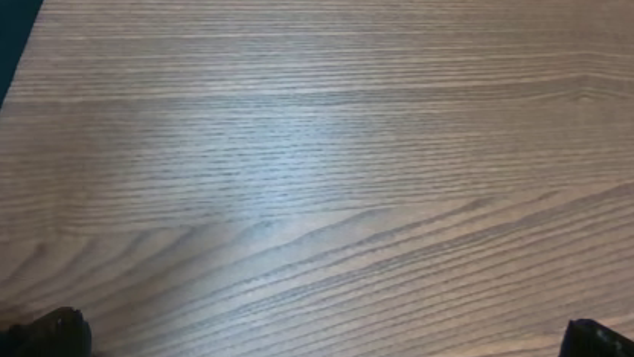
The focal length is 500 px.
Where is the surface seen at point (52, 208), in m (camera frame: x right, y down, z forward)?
(-0.171, 0.019, 0.324)

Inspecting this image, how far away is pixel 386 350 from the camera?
38.4 centimetres

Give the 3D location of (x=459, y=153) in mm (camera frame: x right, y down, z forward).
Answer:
(118, -21, 407)

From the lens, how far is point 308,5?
374 mm

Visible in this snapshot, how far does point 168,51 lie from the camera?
345 mm

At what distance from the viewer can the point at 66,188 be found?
32.6 centimetres

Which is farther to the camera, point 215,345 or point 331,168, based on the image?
point 331,168

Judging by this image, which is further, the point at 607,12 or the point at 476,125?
the point at 607,12

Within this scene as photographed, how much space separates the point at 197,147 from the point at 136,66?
2.70 inches

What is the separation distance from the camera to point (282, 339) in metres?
0.363

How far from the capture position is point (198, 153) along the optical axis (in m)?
0.349

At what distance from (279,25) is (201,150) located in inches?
4.33

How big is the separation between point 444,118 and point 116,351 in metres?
0.296

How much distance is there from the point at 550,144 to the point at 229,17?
294 mm

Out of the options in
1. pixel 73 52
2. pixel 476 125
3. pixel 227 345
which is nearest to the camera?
pixel 73 52

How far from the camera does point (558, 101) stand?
0.435 meters

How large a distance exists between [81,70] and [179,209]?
11.3 centimetres

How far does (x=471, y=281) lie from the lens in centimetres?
40.6

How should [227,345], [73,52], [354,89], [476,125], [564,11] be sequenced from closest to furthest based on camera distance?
[73,52]
[227,345]
[354,89]
[476,125]
[564,11]

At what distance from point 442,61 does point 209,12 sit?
0.190 meters

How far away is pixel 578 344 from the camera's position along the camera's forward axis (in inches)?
3.54

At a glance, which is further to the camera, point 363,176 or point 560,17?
point 560,17

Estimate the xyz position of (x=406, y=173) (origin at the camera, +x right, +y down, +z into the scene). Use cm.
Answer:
(7.1, -0.4, 39.3)
